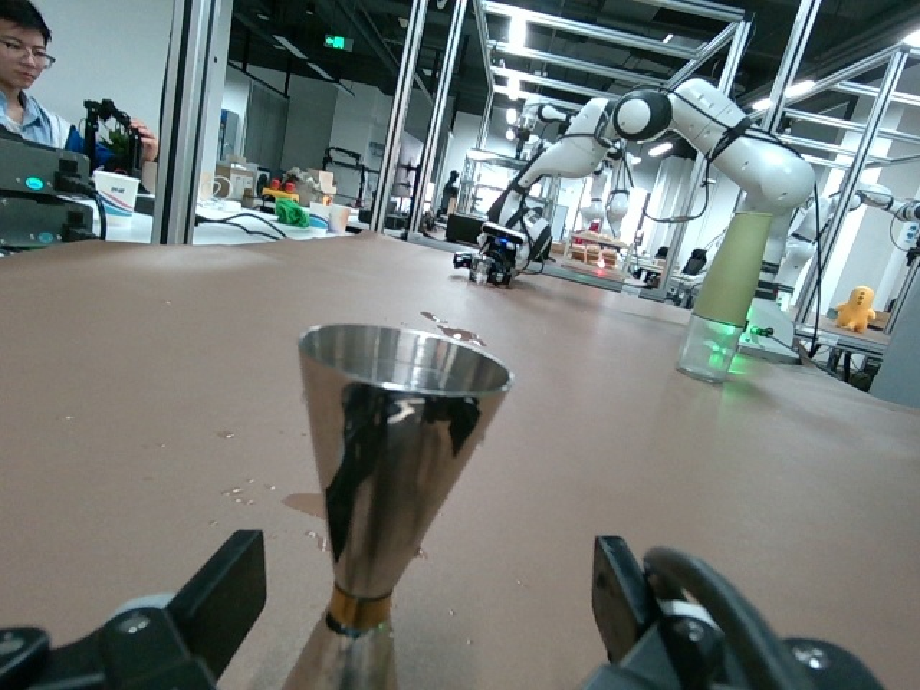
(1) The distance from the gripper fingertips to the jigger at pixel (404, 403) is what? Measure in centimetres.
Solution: around 8.0 cm
